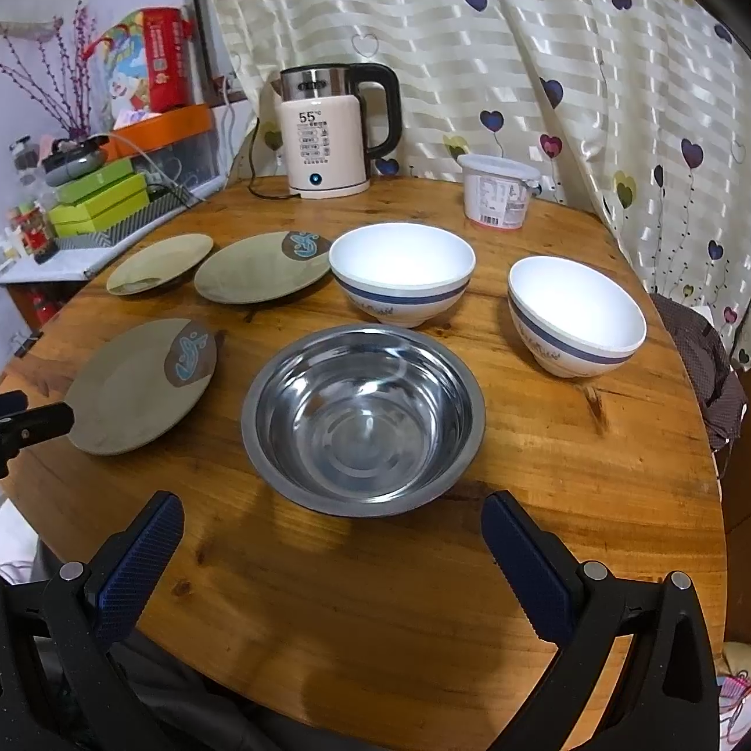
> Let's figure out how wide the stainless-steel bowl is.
12.7 cm
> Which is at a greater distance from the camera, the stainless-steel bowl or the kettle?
The kettle
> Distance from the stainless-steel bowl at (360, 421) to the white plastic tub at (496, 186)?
36.6 cm
